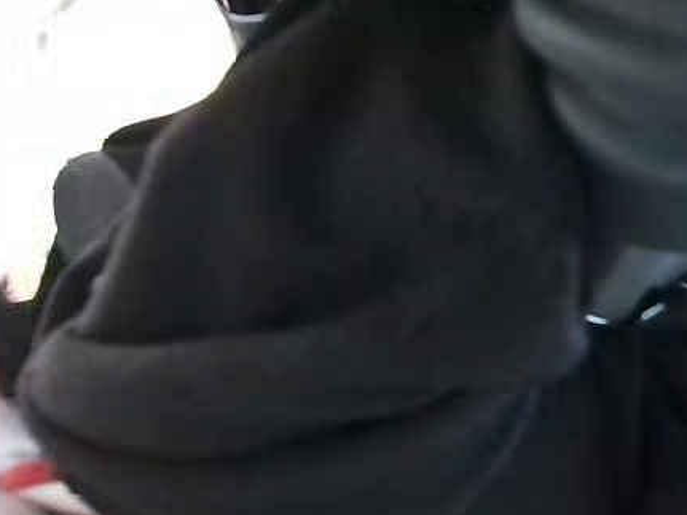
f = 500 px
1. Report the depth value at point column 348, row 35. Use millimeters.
60 mm
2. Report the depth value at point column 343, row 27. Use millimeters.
60 mm
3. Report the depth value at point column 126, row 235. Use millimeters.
62 mm
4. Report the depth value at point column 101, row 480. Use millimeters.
66 mm
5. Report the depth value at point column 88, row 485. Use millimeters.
66 mm
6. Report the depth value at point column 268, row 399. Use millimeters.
58 mm
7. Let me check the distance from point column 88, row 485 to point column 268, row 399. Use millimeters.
28 mm
